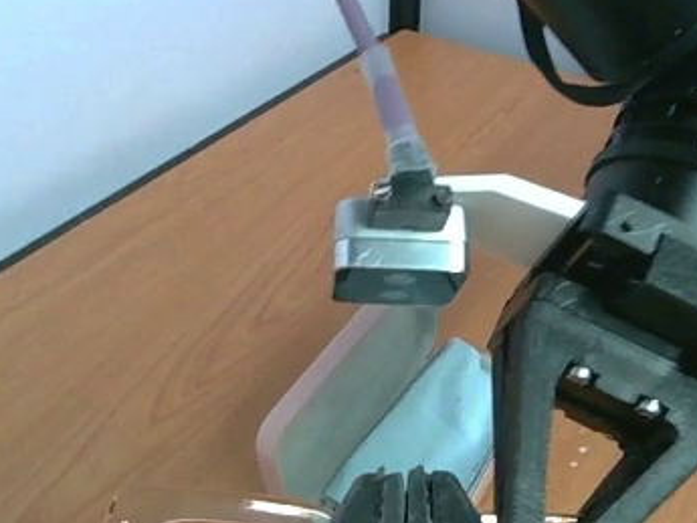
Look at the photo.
* **camera range to the spot at (x=439, y=269) (m):** 0.234
* **measured depth of the spot at (x=170, y=269) (m):** 0.602
* **the spot at (x=392, y=279) range from camera (m):** 0.241
* **the spot at (x=548, y=265) distance from the spot at (x=170, y=269) (m):** 0.414
* **lens-to-spot at (x=49, y=182) distance (m):** 0.665
* **depth order the spot at (x=683, y=154) vs the spot at (x=57, y=388) - farther:** spot at (x=57, y=388)
* **the spot at (x=548, y=265) depth from viewpoint (m):** 0.235
* **distance from the spot at (x=49, y=182) to the spot at (x=439, y=269) (m):** 0.515
